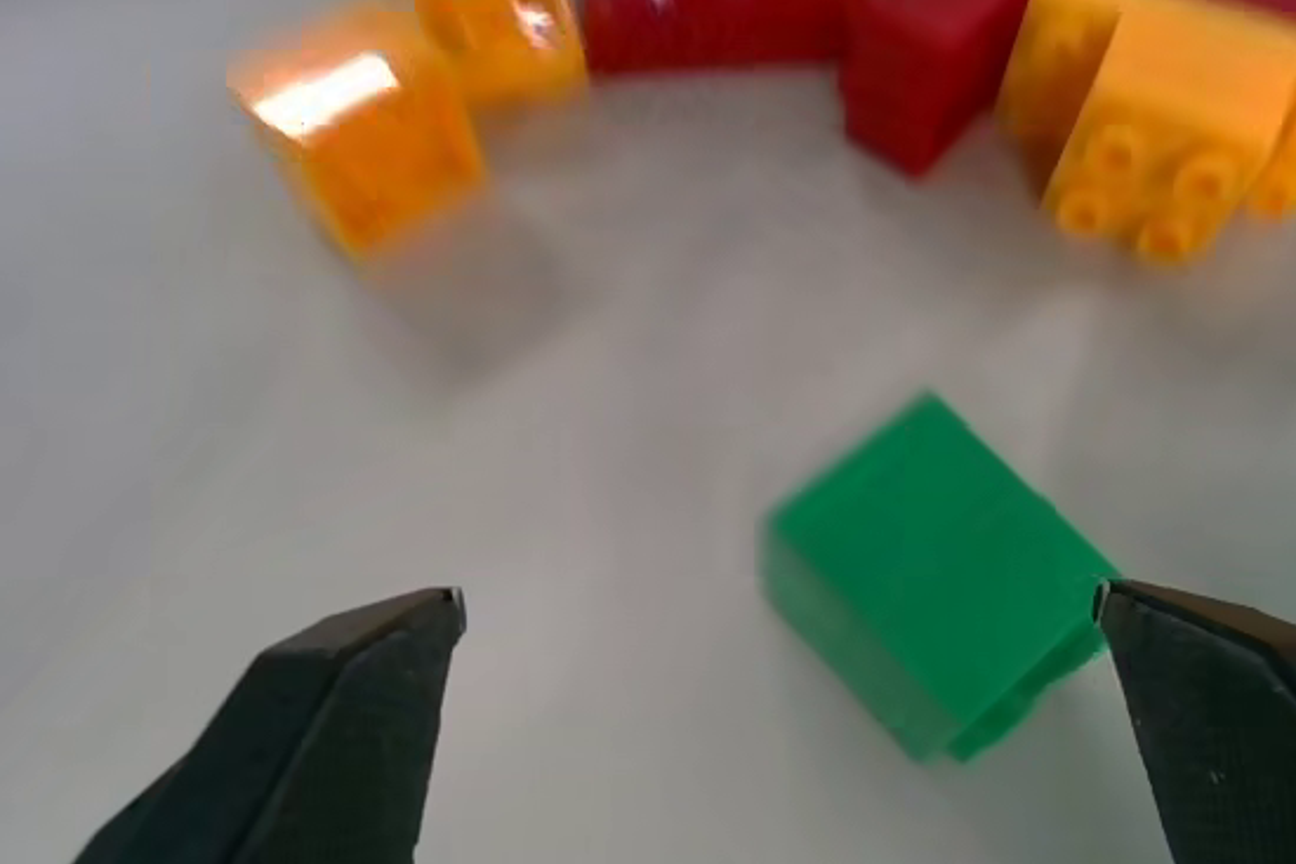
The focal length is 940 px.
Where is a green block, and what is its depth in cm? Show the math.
Location: (934, 580)
Edge pixels: (833, 466), (1040, 692)
Size in pixels = √((1040 − 833)² + (692 − 466)²) = 306 px
Real size ≈ 4.3 cm
Distance = focal length × real size / size in pixels = 940 × 4.3 / 306 = 13.2 cm
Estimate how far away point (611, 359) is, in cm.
17.0
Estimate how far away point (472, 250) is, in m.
0.178
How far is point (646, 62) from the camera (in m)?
0.191
